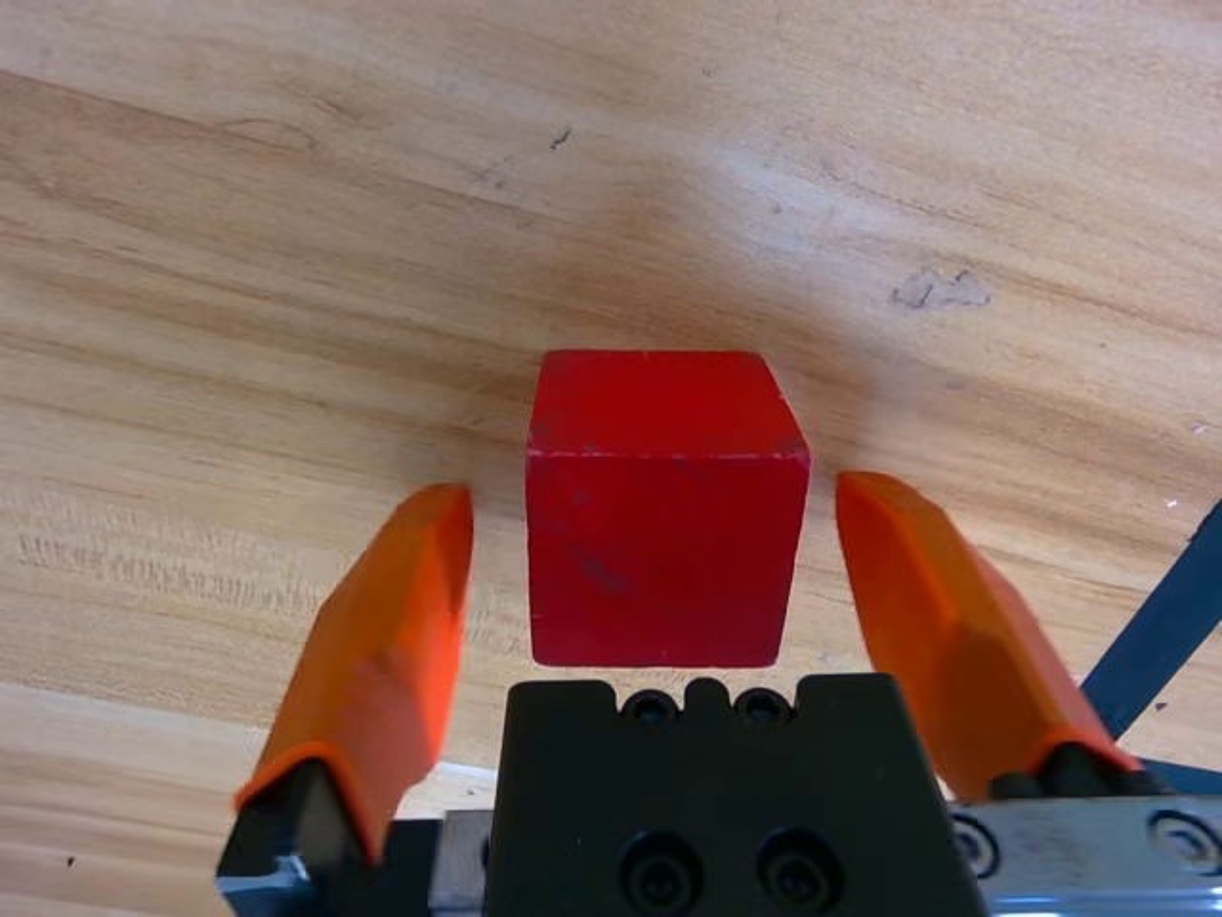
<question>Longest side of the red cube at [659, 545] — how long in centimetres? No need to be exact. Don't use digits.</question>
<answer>Five centimetres</answer>
